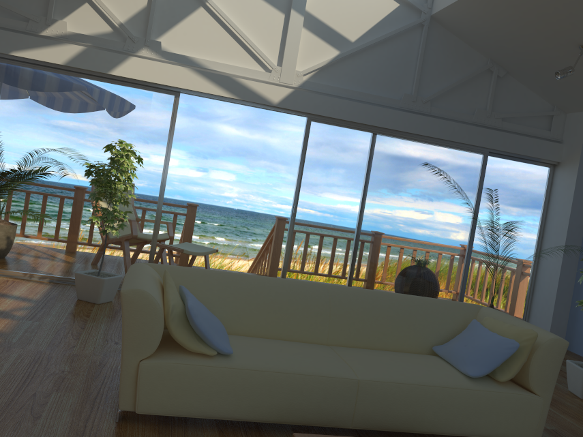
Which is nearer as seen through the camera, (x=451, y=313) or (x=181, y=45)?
(x=451, y=313)

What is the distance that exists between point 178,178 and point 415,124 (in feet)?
23.1

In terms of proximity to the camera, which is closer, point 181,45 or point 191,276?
point 191,276

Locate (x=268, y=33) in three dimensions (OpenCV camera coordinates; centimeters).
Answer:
(-23, -184, 597)

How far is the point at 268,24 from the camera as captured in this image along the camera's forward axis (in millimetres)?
5965

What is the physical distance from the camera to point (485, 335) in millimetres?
3527

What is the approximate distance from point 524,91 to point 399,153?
1635mm

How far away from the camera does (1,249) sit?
5653 millimetres

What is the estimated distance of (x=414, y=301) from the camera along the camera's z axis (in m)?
3.94

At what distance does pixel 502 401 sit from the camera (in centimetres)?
324

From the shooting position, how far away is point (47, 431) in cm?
270

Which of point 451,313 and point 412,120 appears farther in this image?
point 412,120

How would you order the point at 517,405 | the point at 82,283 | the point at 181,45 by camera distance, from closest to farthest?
the point at 517,405, the point at 82,283, the point at 181,45

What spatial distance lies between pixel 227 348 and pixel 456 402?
1.24 metres

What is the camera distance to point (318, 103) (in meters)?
6.03

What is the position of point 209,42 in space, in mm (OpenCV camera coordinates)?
(-796, -1712, 5863)

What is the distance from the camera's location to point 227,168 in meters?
12.6

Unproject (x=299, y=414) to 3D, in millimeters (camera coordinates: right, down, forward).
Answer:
(41, 964, 3003)

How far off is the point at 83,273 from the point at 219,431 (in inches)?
105

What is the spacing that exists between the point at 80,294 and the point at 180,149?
742 cm

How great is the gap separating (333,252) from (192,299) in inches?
128

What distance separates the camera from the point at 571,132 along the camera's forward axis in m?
6.56

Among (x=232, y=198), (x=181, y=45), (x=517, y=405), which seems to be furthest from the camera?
(x=232, y=198)
